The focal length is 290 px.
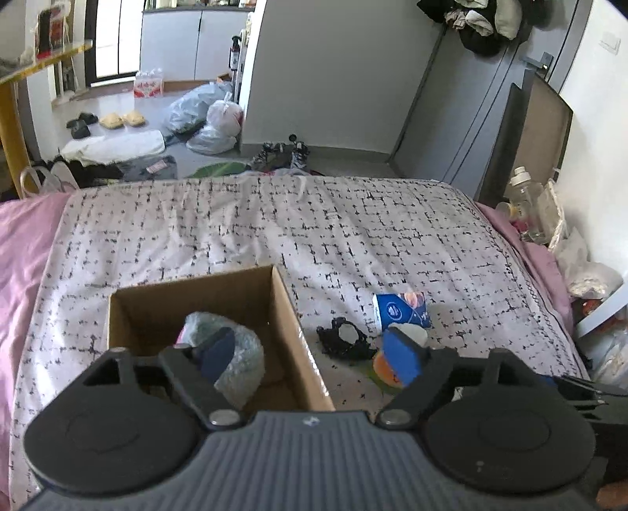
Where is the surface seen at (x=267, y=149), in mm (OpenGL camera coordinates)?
(-202, 540, -1326)

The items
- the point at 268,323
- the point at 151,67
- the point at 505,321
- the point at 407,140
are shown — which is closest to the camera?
the point at 268,323

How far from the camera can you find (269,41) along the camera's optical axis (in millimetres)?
1034

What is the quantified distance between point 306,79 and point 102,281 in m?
1.321

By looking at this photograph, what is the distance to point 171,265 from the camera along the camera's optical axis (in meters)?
0.363

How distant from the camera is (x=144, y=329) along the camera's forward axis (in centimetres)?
25.7

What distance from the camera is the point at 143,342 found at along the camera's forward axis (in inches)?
10.48

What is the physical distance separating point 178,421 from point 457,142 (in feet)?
5.027

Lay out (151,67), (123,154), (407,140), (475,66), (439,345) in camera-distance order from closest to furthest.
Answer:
(439,345) → (475,66) → (123,154) → (407,140) → (151,67)

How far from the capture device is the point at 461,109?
1.160m

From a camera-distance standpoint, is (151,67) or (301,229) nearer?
(301,229)

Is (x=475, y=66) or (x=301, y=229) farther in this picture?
(x=475, y=66)

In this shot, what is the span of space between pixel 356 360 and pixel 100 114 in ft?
7.778

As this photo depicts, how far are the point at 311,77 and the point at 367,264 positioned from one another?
1.204 meters

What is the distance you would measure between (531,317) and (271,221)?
1.702ft

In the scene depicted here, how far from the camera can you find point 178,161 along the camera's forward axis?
1.309m

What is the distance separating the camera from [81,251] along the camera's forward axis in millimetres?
341

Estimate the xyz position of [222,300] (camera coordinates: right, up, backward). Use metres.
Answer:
(-0.083, -0.037, -0.269)

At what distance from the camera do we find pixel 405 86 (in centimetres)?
136.7

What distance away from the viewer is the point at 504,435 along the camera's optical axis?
0.148ft

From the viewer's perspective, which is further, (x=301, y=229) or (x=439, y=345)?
(x=301, y=229)

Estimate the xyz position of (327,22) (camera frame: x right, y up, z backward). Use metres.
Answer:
(0.080, 1.105, -1.011)

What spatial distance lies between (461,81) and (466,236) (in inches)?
43.61
